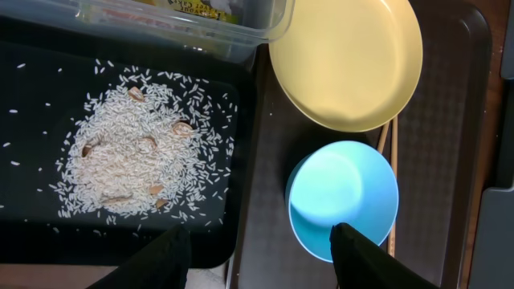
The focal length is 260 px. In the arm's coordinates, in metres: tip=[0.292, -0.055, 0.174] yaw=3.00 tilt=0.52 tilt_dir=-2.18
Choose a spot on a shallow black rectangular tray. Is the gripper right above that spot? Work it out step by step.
Shallow black rectangular tray: at (52, 48)
Where the gripper would land: (215, 177)
Gap right in the picture ≈ -0.146 m
Gap up in the picture ≈ 0.119 m
Picture right, in the arm's axes = (cos(yaw), sin(yaw)) = (cos(3.00), sin(3.00)) = (-0.990, 0.141)
Picture up, in the arm's axes = (-sin(yaw), cos(yaw)) = (-0.141, -0.990)
Move = gap right × picture right + gap up × picture up = -0.146 × (-0.990, 0.141) + 0.119 × (-0.141, -0.990) = (0.128, -0.138) m
New position = tip + move = (0.292, -0.055) + (0.128, -0.138) = (0.420, -0.193) m
Length of the move = √(0.128² + (-0.138)²) = 0.188 m
Lined up (within 0.02 m)? 0.188 ≥ 0.02, so no
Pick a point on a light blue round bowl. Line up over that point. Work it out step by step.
Light blue round bowl: at (341, 189)
Where the gripper would land: (215, 177)
Gap right in the picture ≈ 0.144 m
Gap up in the picture ≈ -0.017 m
Picture right, in the arm's axes = (cos(yaw), sin(yaw)) = (cos(3.00), sin(3.00)) = (-0.990, 0.141)
Picture up, in the arm's axes = (-sin(yaw), cos(yaw)) = (-0.141, -0.990)
Move = gap right × picture right + gap up × picture up = 0.144 × (-0.990, 0.141) + (-0.017) × (-0.141, -0.990) = (-0.140, 0.037) m
New position = tip + move = (0.292, -0.055) + (-0.140, 0.037) = (0.152, -0.018) m
Length of the move = √((-0.140)² + 0.037²) = 0.145 m
Lined up before moving (within 0.02 m)? 0.145 ≥ 0.02, so no
